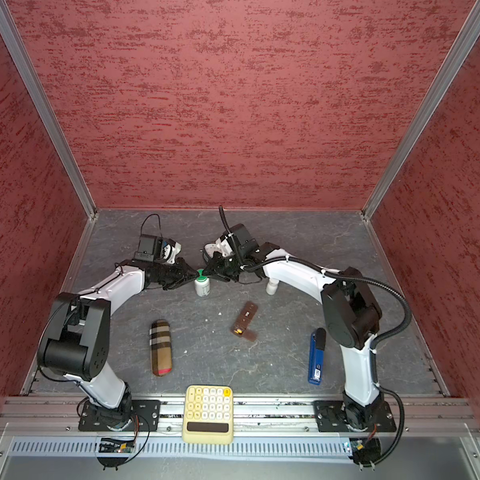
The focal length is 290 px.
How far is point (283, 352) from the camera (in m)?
0.870
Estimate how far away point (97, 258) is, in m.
1.089
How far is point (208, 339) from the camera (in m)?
0.893
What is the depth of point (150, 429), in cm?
73.5
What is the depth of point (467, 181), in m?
0.779
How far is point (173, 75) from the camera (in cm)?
84.1
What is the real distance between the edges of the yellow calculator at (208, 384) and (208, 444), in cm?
13.4
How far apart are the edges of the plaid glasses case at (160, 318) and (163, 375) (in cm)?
16.2
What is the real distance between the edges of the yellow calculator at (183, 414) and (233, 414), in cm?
12.9
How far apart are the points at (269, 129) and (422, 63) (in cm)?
45.6
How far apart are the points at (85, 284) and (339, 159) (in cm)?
102.5
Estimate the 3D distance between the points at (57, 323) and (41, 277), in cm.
55.2
